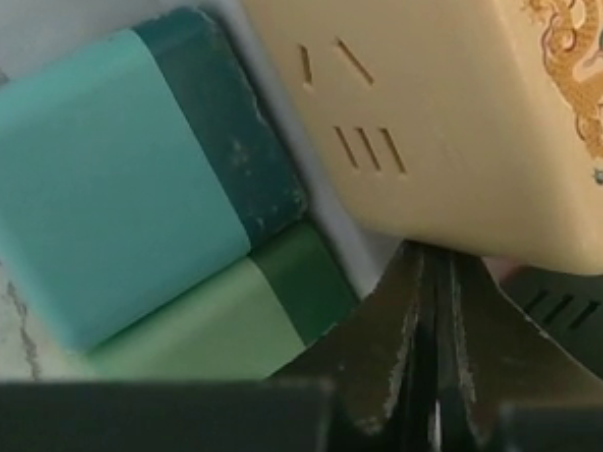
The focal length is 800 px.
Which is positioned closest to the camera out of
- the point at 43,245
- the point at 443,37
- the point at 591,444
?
the point at 591,444

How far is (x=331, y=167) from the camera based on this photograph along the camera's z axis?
0.419ft

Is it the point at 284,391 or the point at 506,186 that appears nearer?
the point at 284,391

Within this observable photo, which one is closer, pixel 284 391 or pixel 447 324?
pixel 284 391

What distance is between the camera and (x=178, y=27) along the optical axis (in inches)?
5.06

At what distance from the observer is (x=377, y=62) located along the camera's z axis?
10.1 centimetres

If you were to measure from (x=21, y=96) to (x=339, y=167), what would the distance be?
0.046m

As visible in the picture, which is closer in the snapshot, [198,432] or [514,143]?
[198,432]

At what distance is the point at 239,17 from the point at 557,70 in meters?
0.060

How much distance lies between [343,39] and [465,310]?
0.039 meters

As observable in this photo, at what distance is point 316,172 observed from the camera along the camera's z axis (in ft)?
0.449

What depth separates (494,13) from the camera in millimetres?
82

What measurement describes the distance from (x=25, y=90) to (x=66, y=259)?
0.025m

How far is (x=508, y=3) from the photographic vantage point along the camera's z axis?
0.082 m

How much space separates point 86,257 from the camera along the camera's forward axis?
4.89 inches

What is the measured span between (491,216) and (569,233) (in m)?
0.012

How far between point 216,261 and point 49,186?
0.092 ft

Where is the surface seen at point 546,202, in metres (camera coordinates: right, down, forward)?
(0.029, -0.003, 0.092)

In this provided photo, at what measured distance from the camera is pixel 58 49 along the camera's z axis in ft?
0.479

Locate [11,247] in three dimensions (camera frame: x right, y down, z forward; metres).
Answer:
(-0.040, 0.003, 0.120)

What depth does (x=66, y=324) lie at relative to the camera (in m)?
0.125

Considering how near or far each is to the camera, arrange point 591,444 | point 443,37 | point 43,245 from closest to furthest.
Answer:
point 591,444 → point 443,37 → point 43,245

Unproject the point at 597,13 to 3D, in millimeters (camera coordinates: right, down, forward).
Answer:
(35, -25, 88)
